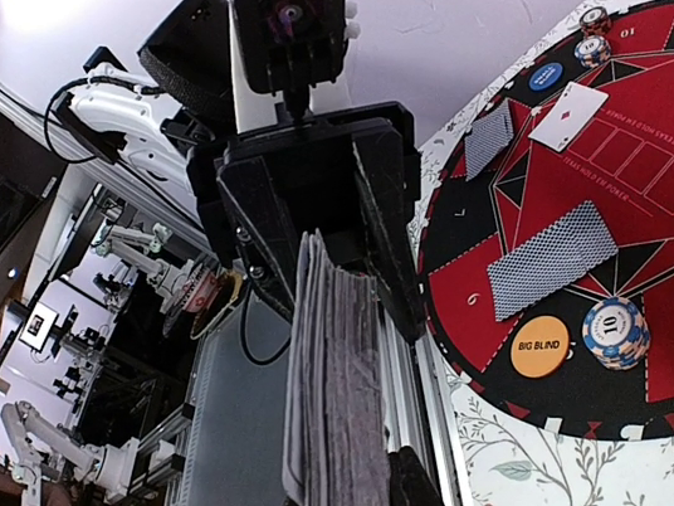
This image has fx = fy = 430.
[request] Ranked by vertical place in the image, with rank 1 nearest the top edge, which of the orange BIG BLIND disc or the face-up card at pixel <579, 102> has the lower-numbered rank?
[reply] the face-up card
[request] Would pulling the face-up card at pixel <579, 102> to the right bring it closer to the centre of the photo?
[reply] no
